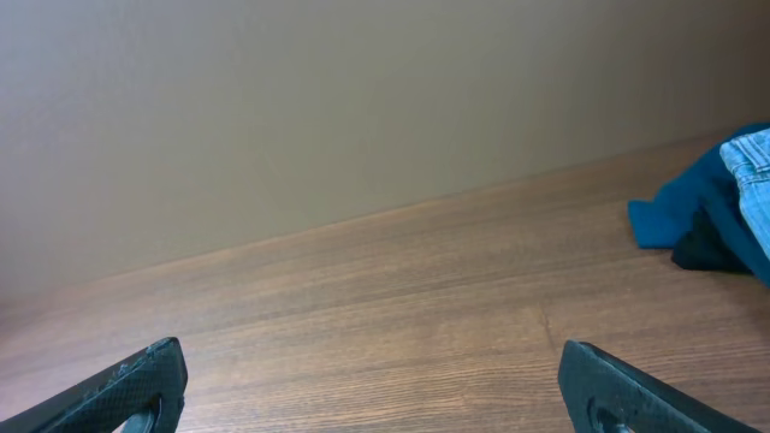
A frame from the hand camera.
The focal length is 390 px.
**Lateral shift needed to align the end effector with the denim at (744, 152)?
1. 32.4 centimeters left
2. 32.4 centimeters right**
2

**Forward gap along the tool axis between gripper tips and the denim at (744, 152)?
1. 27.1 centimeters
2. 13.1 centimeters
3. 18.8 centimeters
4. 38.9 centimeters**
1

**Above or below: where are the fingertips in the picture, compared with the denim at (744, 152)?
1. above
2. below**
2

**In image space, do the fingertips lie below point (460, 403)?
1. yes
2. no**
2

